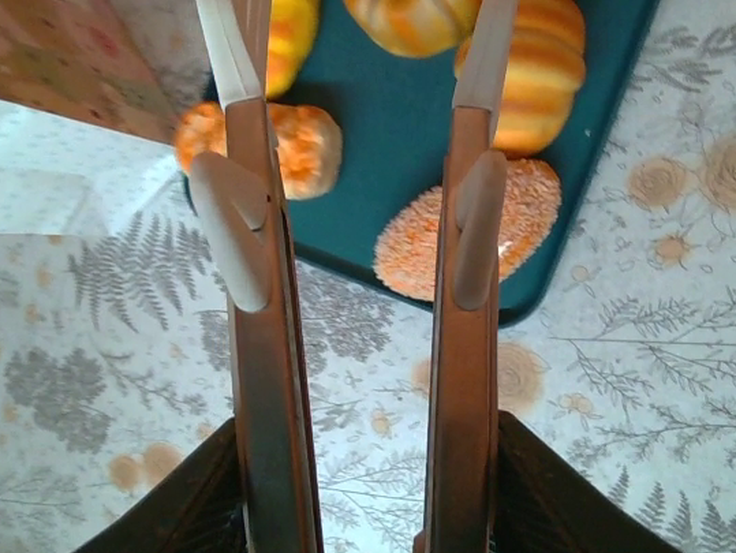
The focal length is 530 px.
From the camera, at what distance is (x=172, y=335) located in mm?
415

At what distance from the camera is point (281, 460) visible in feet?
0.26

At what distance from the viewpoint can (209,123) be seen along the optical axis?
0.34 meters

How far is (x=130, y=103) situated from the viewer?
360mm

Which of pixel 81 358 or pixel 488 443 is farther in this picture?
pixel 81 358

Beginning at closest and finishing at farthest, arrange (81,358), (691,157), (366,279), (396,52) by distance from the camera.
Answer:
(691,157) → (396,52) → (366,279) → (81,358)

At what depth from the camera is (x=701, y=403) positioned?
294mm

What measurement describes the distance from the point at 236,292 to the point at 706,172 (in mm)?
297

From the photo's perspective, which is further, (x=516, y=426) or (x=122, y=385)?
(x=122, y=385)

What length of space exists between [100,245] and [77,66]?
0.512 feet

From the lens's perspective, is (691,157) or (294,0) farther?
(294,0)

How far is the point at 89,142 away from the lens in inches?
12.58

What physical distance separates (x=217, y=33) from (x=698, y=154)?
0.28 metres

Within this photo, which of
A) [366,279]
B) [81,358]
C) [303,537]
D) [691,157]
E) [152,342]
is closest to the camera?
[303,537]

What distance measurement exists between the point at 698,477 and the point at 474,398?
11.24 inches

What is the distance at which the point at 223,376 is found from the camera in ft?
1.31

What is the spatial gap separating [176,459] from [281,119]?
27.6 centimetres

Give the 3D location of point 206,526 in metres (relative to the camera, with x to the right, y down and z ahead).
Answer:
(-0.020, 0.031, 0.066)

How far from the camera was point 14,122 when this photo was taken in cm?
26.9

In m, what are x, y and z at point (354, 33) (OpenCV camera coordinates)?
(-0.009, -0.161, 0.347)

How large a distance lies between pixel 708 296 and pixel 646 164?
80 mm

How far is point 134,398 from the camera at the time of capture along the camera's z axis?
16.95 inches

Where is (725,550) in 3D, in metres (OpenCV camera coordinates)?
(0.194, 0.149, 0.293)
